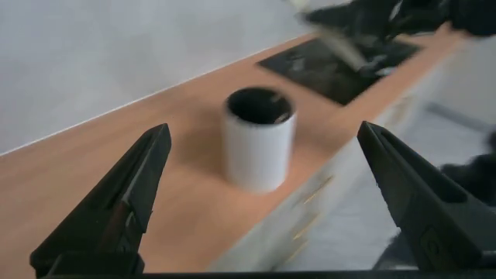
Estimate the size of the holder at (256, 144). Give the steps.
Real size ≈ 23.2 cm
Edges: (250, 190), (264, 87)
Size in the image = sqrt((264 - 250)^2 + (190 - 87)^2) = 104 px
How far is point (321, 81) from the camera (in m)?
0.991
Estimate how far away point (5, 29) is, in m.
0.554
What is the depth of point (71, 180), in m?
0.612
